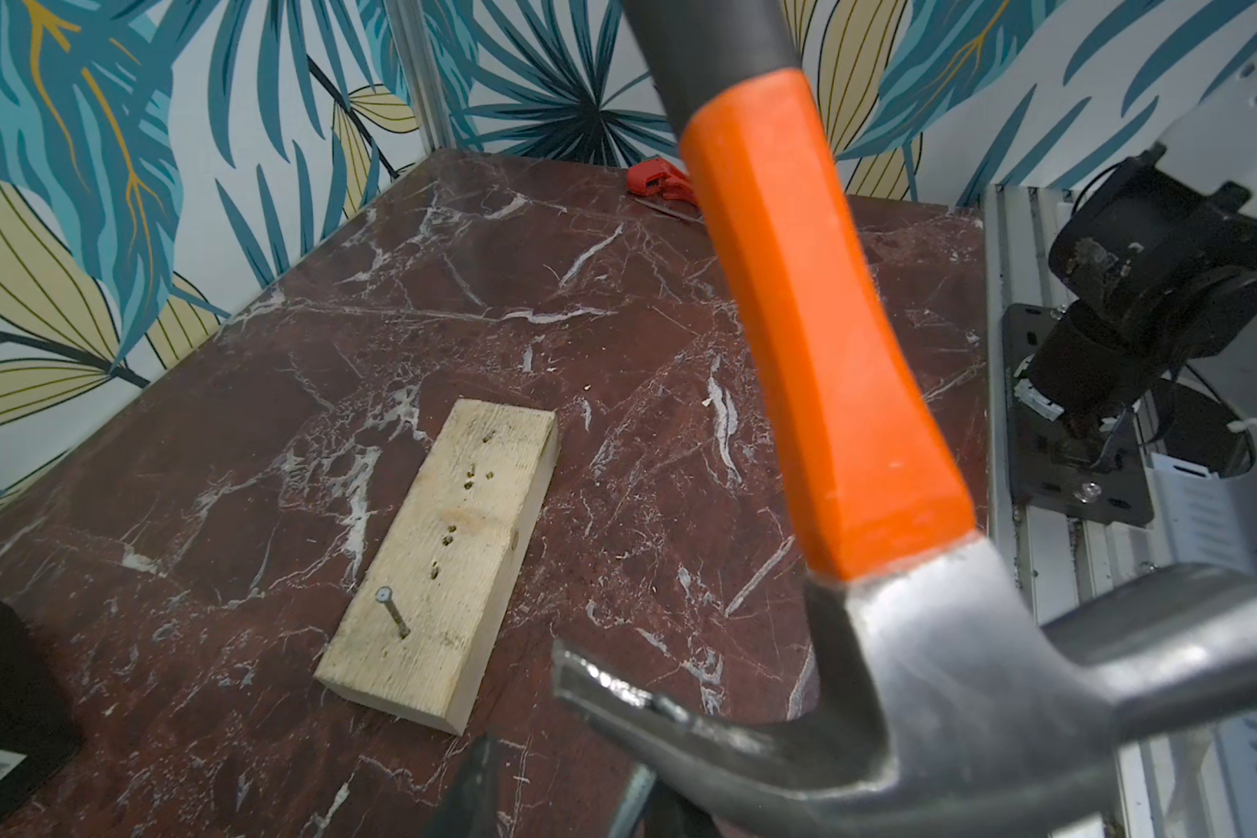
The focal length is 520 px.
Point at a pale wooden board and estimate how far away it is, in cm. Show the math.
Location: (447, 570)
Opposite edges: (386, 711), (492, 403)
Apparent size = √((492 - 386)² + (711 - 403)²) = 326 px
True size ≈ 20.1 cm
Depth = focal length × true size / apparent size = 520 × 20.1 / 326 = 32.1 cm
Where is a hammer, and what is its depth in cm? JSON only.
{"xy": [948, 753], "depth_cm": 7.0}
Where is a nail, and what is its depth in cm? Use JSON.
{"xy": [386, 592], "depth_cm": 25.4}
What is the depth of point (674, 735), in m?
0.075
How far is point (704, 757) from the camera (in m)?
0.073
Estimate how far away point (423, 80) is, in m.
0.747
